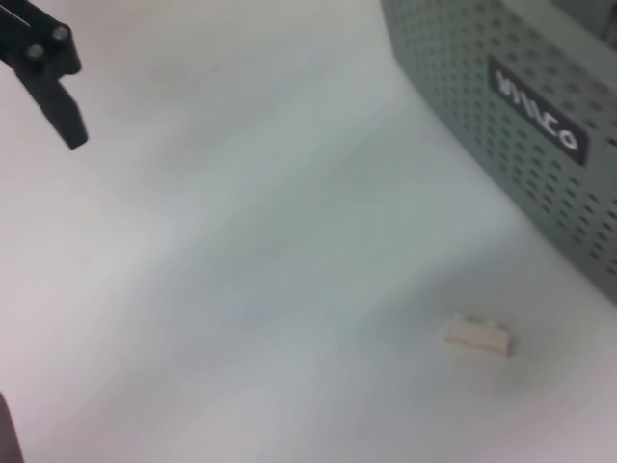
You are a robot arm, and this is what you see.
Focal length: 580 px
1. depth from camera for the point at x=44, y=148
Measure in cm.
It's about 45.0 centimetres away.
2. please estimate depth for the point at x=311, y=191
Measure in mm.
The camera is 370 millimetres from the point at x=311, y=191.
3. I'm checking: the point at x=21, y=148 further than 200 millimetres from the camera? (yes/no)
Yes.
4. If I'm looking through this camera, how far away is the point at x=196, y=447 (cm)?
Estimated at 31.9 centimetres.
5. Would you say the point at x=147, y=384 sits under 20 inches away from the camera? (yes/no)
Yes.
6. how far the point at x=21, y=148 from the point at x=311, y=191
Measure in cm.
Estimated: 24.4 centimetres.
